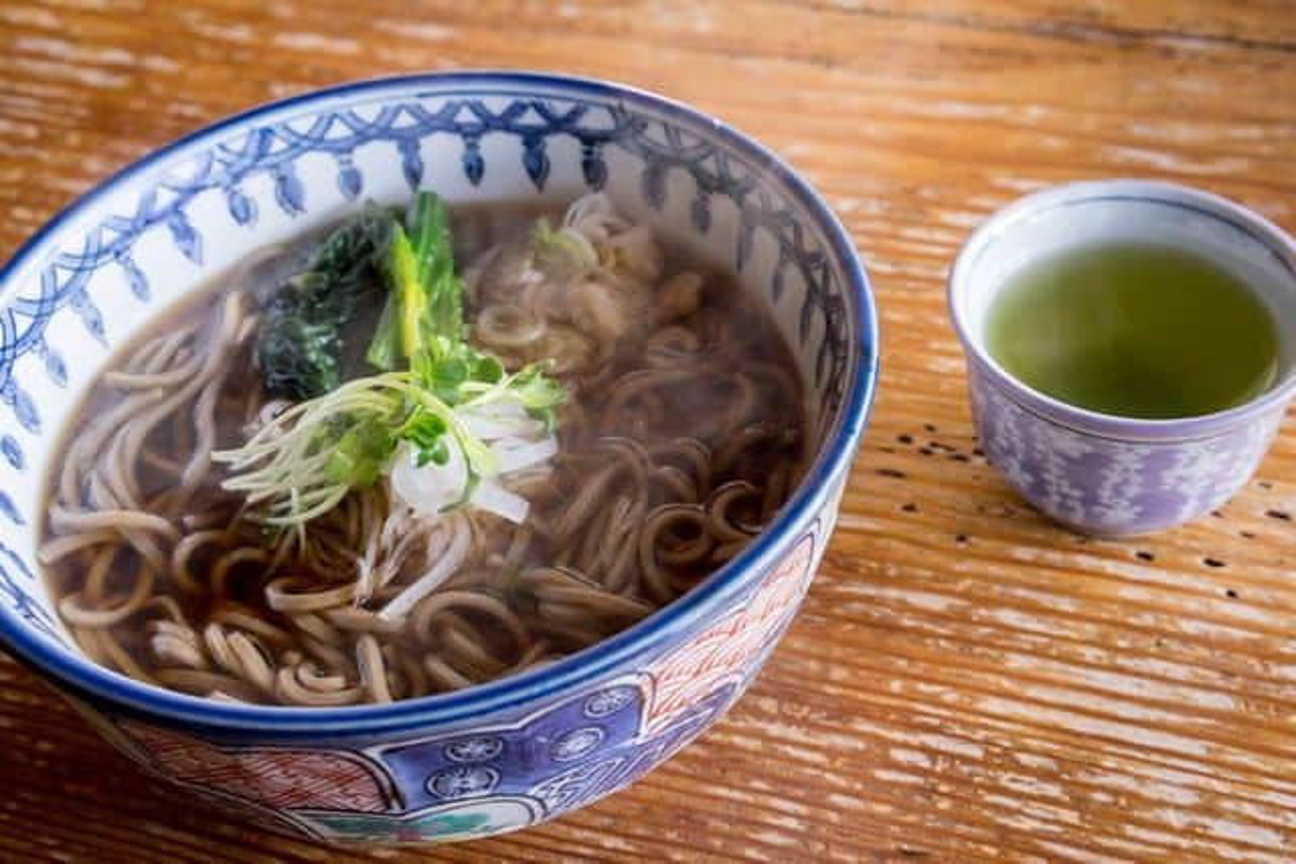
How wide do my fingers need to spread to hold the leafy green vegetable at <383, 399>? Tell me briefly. About 2.0 inches.
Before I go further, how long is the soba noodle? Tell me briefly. Roughly 5.9 inches.
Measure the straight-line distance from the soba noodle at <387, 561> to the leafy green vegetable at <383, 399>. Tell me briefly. roughly 1.2 inches
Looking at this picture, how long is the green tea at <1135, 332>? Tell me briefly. 2.4 inches, roughly.
